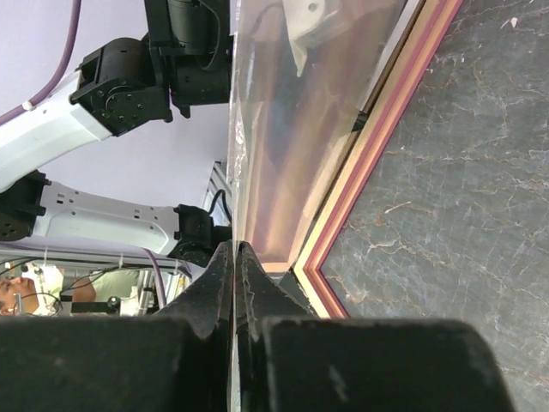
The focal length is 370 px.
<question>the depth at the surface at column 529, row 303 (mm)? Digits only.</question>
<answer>265</answer>
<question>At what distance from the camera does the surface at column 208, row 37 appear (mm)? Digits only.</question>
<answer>311</answer>
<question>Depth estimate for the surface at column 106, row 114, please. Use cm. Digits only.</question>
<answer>34.0</answer>
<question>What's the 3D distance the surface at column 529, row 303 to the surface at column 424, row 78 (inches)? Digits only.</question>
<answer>8.5</answer>
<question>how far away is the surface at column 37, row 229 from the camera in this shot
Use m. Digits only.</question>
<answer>0.457</answer>
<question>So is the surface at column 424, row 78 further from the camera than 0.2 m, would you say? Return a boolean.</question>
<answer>True</answer>
